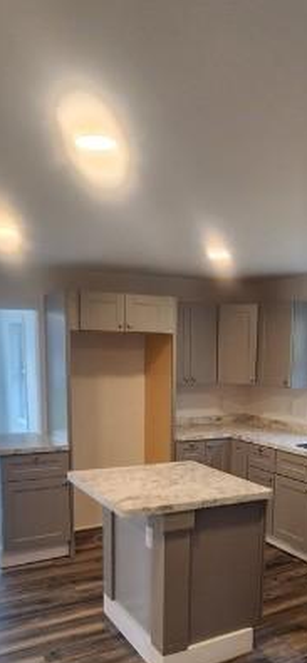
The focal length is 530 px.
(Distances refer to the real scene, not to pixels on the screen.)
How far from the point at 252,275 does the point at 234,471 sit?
1.88 metres

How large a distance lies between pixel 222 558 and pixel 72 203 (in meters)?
2.04

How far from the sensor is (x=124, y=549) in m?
2.90

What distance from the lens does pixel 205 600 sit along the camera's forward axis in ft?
8.37

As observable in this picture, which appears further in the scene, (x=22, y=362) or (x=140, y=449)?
(x=22, y=362)

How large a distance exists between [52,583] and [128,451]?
1.70 metres

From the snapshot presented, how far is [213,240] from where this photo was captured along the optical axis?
12.5 feet

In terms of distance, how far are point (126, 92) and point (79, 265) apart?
2916mm

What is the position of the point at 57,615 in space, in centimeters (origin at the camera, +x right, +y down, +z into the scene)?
(-61, 180, 313)

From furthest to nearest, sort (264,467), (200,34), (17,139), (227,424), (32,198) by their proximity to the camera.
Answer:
1. (227,424)
2. (264,467)
3. (32,198)
4. (17,139)
5. (200,34)

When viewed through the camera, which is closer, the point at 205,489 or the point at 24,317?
the point at 205,489

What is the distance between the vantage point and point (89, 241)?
3.87 metres

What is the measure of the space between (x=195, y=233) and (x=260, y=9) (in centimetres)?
214

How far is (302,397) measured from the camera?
194 inches

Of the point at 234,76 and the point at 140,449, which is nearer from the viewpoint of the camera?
the point at 234,76

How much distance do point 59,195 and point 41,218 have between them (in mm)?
450

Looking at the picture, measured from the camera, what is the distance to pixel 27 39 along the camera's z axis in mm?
1667

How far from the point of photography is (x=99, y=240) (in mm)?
3820

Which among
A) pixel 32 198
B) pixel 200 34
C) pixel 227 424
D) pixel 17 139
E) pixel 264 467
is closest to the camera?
pixel 200 34

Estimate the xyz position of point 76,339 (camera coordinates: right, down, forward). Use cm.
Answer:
(-69, 11, 496)

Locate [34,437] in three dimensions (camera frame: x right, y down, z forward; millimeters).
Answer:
(-1018, 933, 4542)

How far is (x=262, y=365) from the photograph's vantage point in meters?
5.07

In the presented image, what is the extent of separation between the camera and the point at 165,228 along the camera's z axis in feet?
11.5
